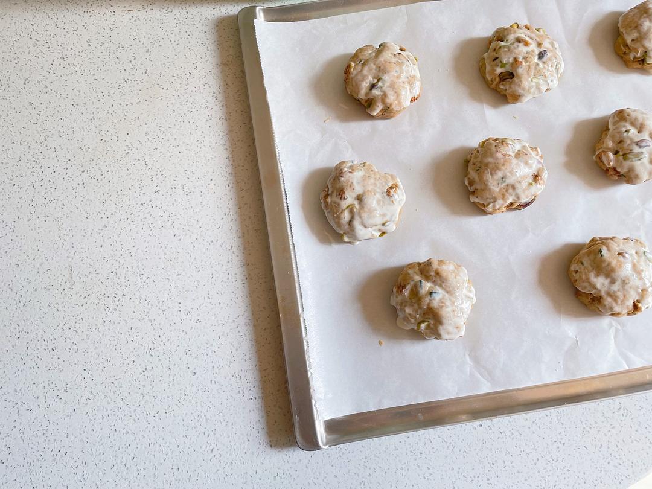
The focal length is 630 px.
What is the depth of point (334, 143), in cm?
50.8
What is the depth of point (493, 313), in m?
0.49
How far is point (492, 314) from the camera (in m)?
0.49
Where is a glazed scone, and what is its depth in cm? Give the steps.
Location: (433, 299)
Edge pixels: (397, 279), (468, 316)
Size in pixels = sqrt((468 - 397)^2 + (316 - 279)^2) = 80 px
Real size ≈ 6.0 cm
Depth = focal length * real size / size in pixels = 630 * 6.0 / 80 = 47.2 cm
